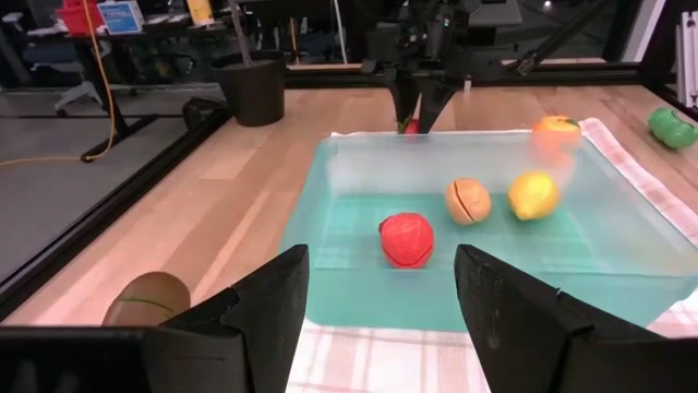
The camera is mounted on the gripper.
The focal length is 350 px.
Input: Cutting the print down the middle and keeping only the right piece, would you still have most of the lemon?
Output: yes
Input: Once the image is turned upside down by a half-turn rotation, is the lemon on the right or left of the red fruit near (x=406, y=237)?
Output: left
